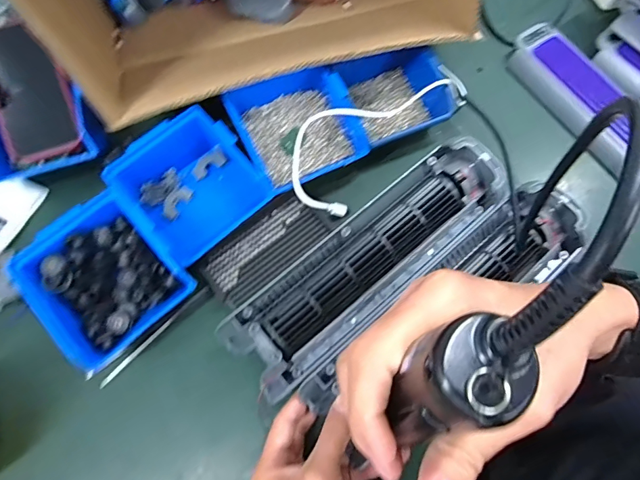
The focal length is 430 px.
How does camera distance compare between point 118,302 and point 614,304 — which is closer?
point 614,304

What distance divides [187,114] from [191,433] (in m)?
0.324

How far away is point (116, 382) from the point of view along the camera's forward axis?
0.451m

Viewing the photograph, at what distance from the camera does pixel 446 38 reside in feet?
1.483

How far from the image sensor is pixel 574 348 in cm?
18.6

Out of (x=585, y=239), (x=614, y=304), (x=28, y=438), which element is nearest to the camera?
(x=614, y=304)

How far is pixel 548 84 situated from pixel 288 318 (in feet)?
1.381

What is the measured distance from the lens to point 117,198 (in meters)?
0.443

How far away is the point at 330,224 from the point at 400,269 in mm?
99

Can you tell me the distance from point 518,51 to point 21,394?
0.680 metres

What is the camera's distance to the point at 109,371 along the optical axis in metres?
0.456

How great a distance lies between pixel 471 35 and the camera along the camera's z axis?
0.456 meters

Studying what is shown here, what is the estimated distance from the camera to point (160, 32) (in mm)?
560

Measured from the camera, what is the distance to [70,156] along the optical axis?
0.515 m

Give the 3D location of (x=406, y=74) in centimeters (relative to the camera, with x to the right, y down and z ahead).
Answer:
(11.3, -21.1, 53.5)

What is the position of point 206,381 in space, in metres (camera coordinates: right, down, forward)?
(-0.107, 0.136, 0.425)

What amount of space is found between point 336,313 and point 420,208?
0.131 metres

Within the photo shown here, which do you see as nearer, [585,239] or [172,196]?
[585,239]

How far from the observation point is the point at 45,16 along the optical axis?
387 mm

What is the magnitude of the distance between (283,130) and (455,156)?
0.198 metres

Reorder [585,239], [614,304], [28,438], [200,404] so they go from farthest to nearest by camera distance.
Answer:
[28,438] → [200,404] → [585,239] → [614,304]

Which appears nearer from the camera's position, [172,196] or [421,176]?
[421,176]

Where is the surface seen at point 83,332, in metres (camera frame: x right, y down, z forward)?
(-0.223, 0.088, 0.434)
